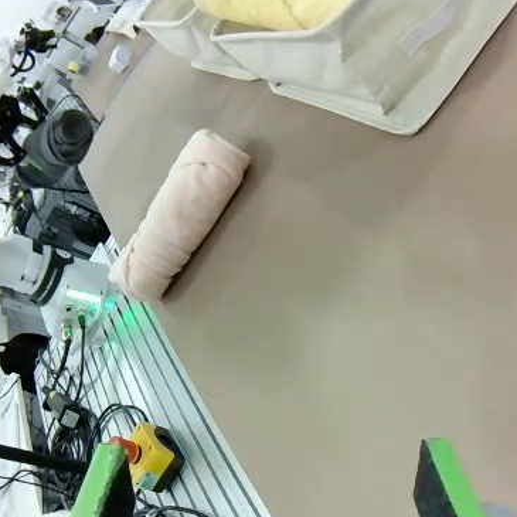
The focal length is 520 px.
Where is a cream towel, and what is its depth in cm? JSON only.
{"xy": [201, 184], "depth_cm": 54.9}
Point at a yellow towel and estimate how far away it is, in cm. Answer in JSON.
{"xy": [261, 0], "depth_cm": 42.0}
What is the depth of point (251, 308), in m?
0.507
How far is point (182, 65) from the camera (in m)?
0.881
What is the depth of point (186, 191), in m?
0.552
